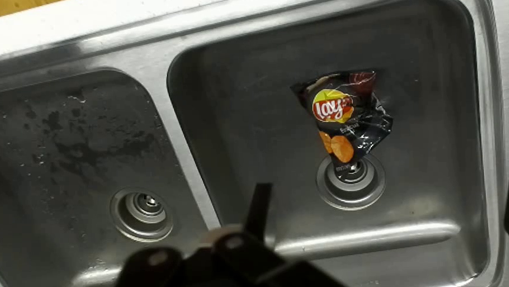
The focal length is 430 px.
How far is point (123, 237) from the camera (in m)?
0.798
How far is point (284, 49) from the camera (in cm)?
61.0
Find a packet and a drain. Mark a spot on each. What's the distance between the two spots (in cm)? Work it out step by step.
Packet: at (338, 98), depth: about 60.5 cm
Drain: at (351, 190), depth: about 73.0 cm
Offset in the image plane: about 14.4 cm
Depth offset = 73.0 - 60.5 = 12.5 cm
Total distance = sqrt(offset in the image plane^2 + depth offset^2) = sqrt(14.4^2 + 12.5^2) = 19.1 cm
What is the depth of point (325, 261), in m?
0.745
